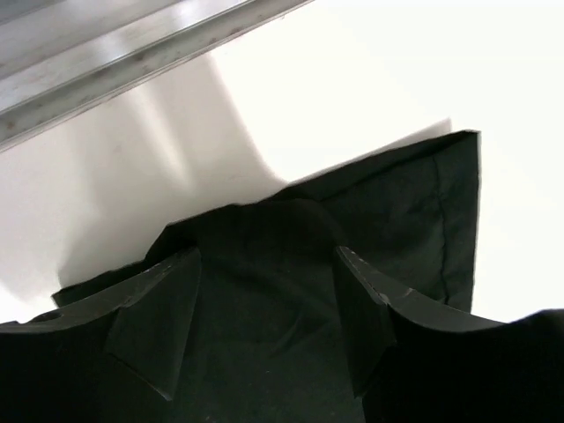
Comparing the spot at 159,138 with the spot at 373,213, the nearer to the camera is the spot at 159,138.
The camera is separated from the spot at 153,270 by 0.109 metres.
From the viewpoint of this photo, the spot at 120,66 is 0.135 metres away.
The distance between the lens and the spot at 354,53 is 0.152 metres.
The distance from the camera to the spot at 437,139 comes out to 0.184 metres.
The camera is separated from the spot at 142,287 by 0.095 metres.
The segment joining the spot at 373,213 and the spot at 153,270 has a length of 0.114 metres.
